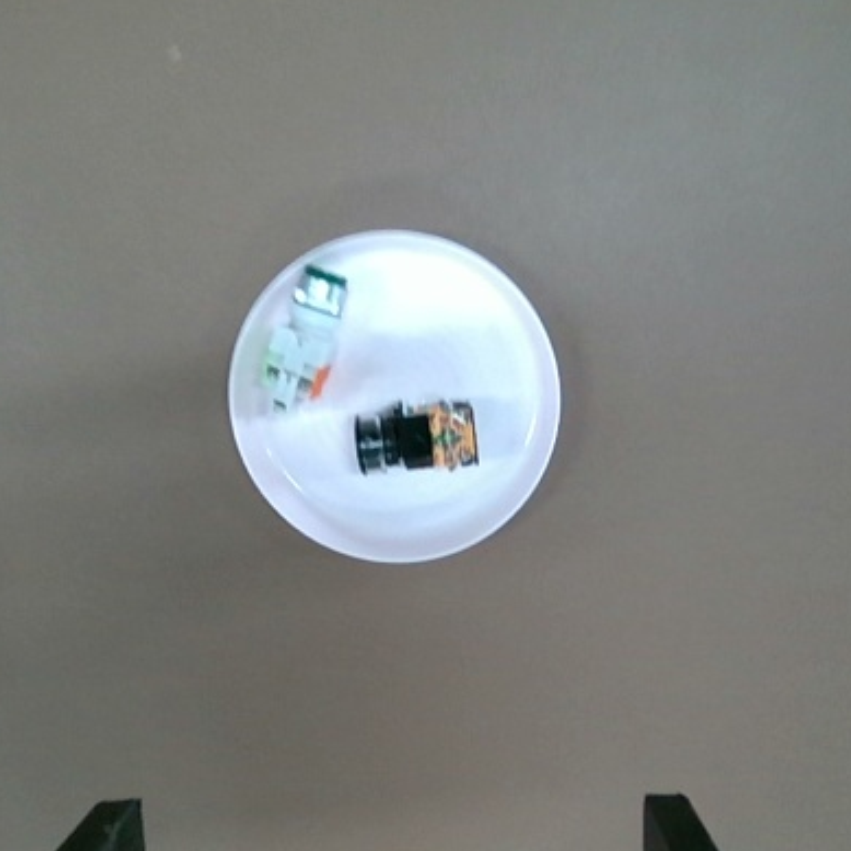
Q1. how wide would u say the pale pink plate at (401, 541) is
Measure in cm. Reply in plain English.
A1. From the image, the width of the pale pink plate at (401, 541) is estimated at 18.5 centimeters.

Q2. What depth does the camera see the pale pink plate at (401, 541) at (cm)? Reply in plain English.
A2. The distance from the camera to the pale pink plate at (401, 541) is 50.1 centimeters.

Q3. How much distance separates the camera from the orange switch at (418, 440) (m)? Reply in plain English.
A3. The distance between the lens and the orange switch at (418, 440) is 0.467 meters.

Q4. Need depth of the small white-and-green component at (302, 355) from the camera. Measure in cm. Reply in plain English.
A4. The z-distance from the camera to the small white-and-green component at (302, 355) is 44.7 centimeters.

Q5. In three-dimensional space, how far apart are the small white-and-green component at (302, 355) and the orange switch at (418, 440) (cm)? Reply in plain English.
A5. Taking depth into account, the small white-and-green component at (302, 355) and the orange switch at (418, 440) are 7.7 centimeters apart.

